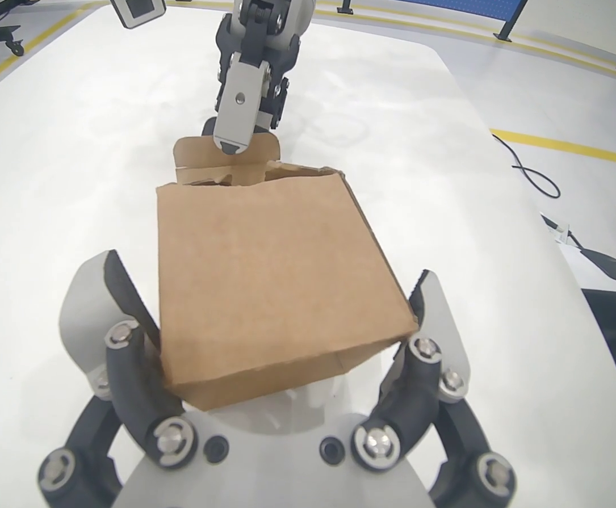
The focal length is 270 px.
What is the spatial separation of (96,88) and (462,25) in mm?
3493

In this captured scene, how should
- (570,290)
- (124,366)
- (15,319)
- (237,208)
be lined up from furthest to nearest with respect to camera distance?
(570,290), (15,319), (237,208), (124,366)

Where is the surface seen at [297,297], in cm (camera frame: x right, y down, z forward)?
(-0.3, 1.5, 9.1)

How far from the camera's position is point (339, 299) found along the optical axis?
93 millimetres

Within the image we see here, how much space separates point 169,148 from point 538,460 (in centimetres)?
34.3

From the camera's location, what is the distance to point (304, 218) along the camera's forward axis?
0.366ft

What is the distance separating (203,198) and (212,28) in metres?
0.454

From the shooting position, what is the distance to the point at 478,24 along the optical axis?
8.548 feet

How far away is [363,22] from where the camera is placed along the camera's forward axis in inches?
90.53

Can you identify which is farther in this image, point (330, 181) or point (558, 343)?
point (558, 343)

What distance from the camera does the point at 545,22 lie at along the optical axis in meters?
2.578

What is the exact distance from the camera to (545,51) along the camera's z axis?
8.494 ft

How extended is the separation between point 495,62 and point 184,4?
8.543 feet

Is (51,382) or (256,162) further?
(256,162)

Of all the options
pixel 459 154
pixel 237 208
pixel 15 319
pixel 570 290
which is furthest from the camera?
pixel 459 154

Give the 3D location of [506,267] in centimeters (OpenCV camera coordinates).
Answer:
(15.8, 1.1, 22.8)

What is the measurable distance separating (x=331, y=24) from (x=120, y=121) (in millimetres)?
2627

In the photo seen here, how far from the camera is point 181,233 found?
9.8 centimetres

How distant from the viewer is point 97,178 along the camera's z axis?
0.203 m

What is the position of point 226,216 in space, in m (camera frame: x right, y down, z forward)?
(-0.032, -0.015, 0.105)

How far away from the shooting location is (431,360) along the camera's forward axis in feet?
0.274

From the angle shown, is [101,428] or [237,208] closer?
[101,428]

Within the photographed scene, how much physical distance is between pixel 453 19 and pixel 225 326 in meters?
3.623
